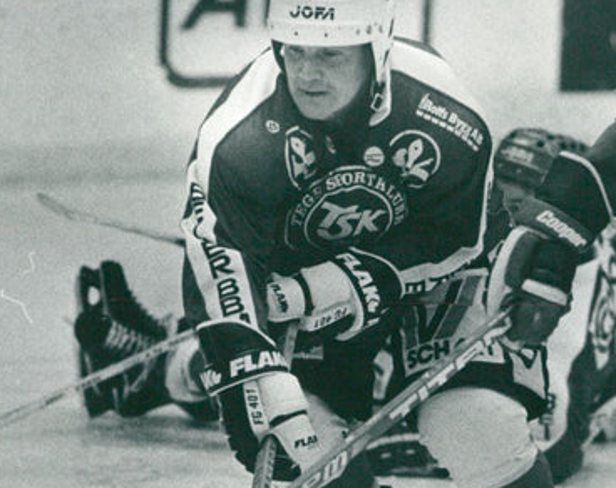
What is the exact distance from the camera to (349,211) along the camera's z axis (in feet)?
14.2

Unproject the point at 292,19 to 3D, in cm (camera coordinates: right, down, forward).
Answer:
(-1, -19, 414)

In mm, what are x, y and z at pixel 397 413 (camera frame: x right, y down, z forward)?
(86, 164, 4610)

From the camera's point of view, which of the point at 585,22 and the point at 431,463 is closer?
the point at 431,463

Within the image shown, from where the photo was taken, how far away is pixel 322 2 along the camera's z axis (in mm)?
4116

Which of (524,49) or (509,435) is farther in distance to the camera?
(524,49)

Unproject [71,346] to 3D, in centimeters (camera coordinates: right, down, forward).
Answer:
(-24, 10, 489)

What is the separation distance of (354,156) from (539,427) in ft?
2.46

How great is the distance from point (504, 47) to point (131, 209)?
822 mm

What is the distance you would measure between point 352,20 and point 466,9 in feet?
3.99

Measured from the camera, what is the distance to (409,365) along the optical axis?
4630mm

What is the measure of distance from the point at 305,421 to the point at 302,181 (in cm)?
34

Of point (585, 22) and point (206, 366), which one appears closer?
point (206, 366)

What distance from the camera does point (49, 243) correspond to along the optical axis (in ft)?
15.9

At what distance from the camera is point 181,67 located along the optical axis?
473 cm

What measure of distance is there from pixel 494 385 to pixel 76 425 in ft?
1.91

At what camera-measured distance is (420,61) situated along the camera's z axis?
4.39 m

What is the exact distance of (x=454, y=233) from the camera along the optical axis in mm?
4394

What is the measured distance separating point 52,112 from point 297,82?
1101 millimetres

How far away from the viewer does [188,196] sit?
439cm

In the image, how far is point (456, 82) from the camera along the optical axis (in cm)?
439
